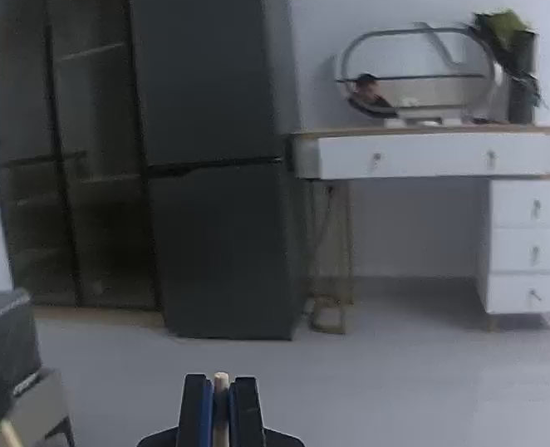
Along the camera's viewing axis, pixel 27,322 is 1.06 metres out.
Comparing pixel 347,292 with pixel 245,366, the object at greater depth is pixel 347,292.
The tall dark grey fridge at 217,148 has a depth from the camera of 1.71 metres.
